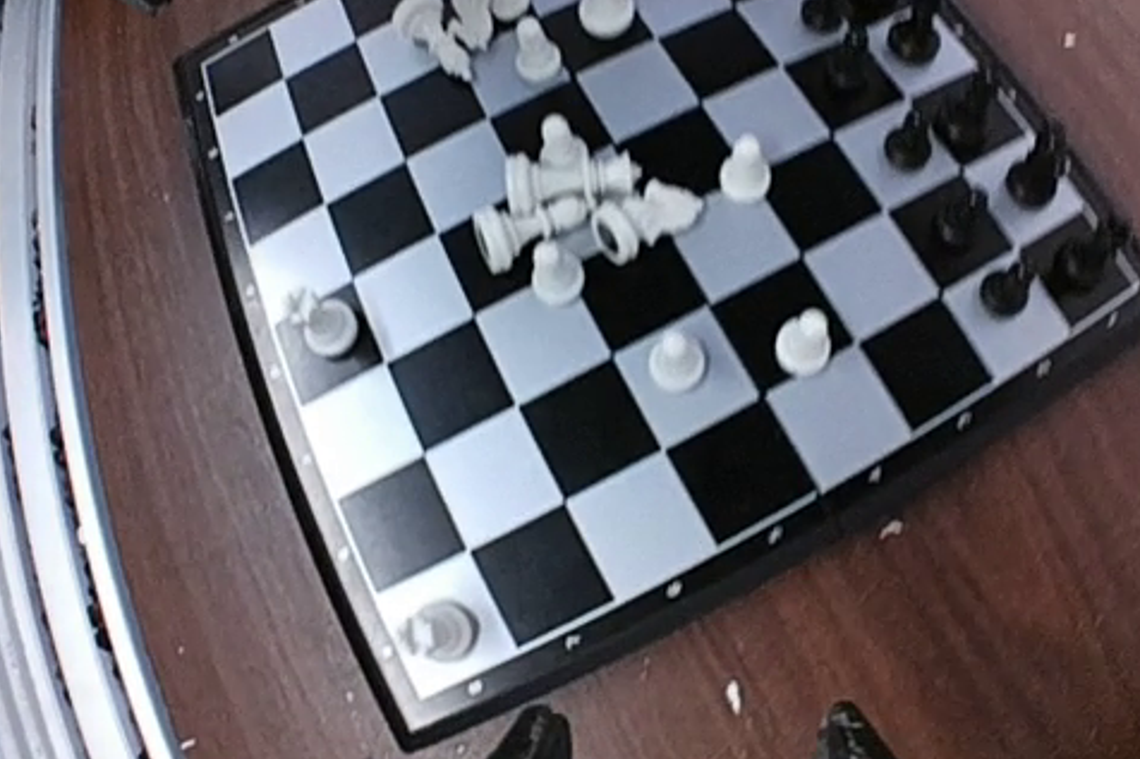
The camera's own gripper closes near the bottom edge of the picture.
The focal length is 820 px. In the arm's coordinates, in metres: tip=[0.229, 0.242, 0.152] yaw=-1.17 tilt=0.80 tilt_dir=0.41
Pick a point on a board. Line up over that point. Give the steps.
Board: pixel (489, 456)
Where the gripper would land: (692, 670)
Error right in the picture ≈ -0.057 m
Error up in the picture ≈ 0.062 m
Picture right, in the arm's axes = (cos(yaw), sin(yaw)) = (cos(-1.17), sin(-1.17)) = (0.390, -0.921)
Picture up, in the arm's axes = (-sin(yaw), cos(yaw)) = (0.921, 0.390)
Move = error right * picture right + error up * picture up = -0.057 * (0.390, -0.921) + 0.062 * (0.921, 0.390) = (0.035, 0.077) m
New position = tip + move = (0.229, 0.242) + (0.035, 0.077) = (0.264, 0.319) m
Length of the move = sqrt(0.035^2 + 0.077^2) = 0.085 m
Lined up already (within 0.02 m)? 0.085 >= 0.02, so no
